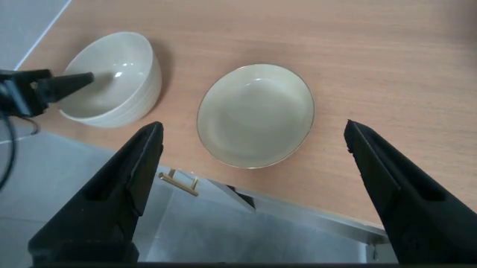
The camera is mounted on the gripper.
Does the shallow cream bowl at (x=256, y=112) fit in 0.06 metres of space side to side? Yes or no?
no

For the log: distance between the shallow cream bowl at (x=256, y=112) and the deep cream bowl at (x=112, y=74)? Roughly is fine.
0.24 metres

